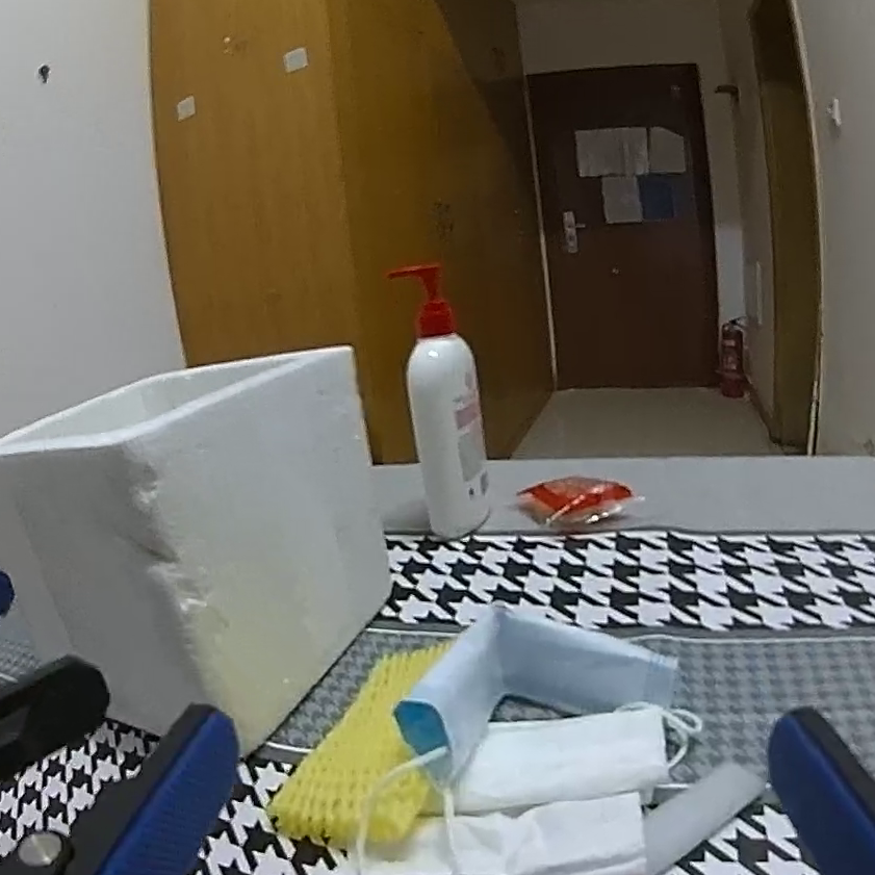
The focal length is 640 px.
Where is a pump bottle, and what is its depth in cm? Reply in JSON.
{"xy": [446, 434], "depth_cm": 44.2}
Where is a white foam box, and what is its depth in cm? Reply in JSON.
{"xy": [210, 536], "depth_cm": 24.8}
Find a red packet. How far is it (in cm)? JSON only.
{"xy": [578, 502], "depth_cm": 45.4}
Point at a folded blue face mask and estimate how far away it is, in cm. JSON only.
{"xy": [542, 668], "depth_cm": 28.7}
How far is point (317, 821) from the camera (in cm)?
22.2
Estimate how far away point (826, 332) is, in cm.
179.6
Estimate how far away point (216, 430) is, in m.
0.248
